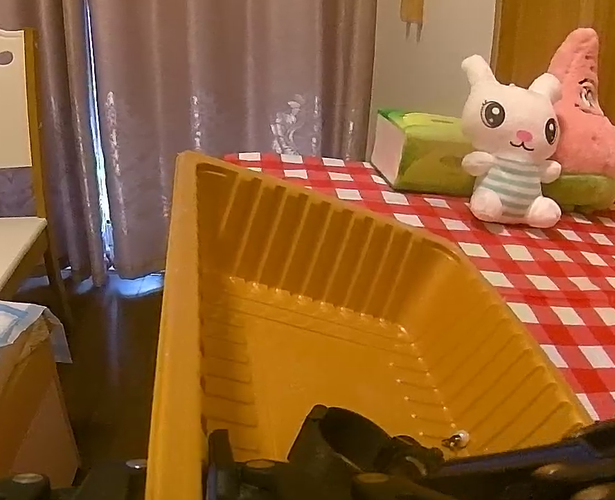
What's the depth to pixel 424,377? 31.5 centimetres
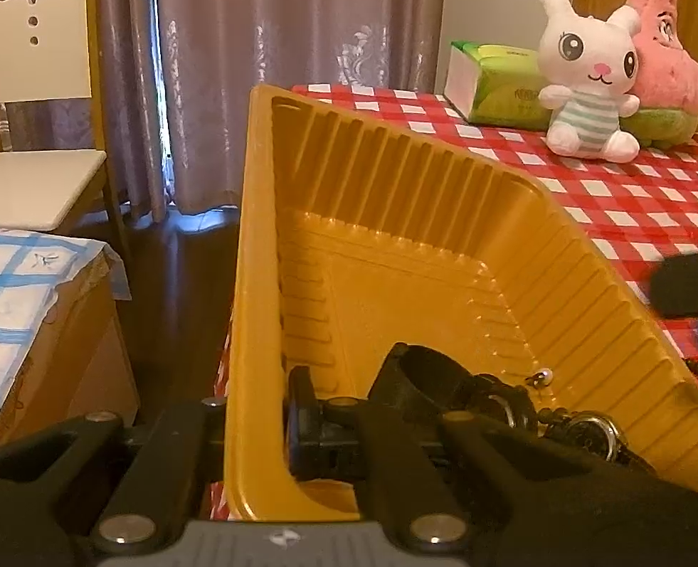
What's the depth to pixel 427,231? 34.1 centimetres
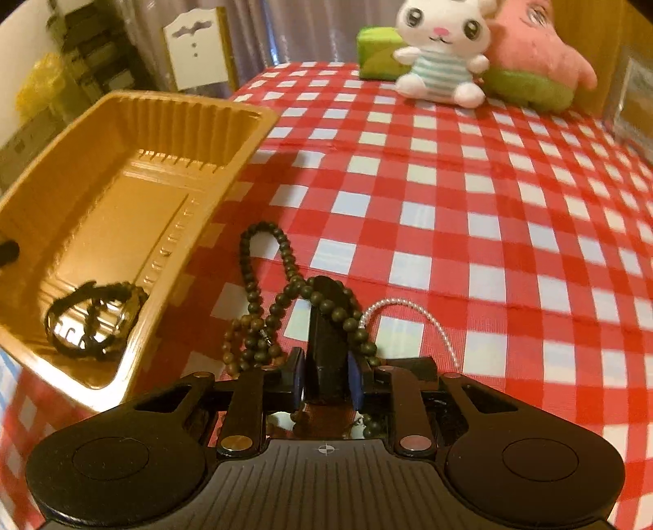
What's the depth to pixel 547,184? 23.2 centimetres
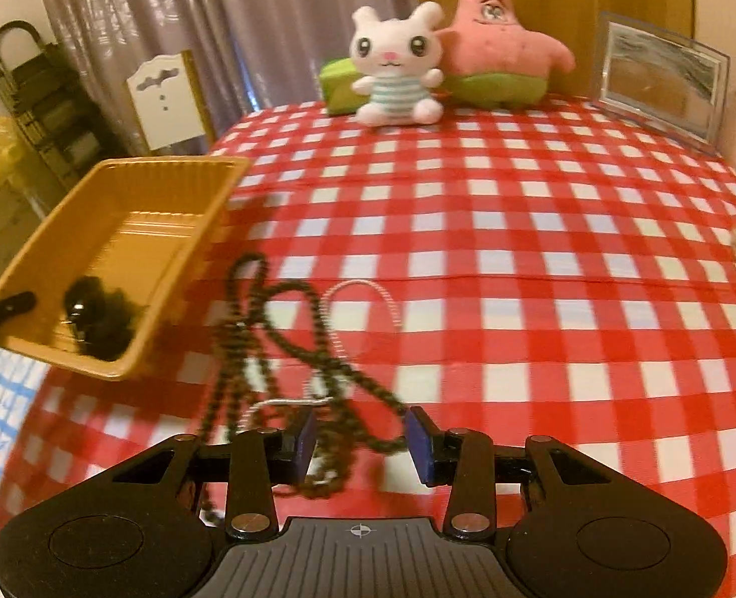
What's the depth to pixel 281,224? 35.7 centimetres
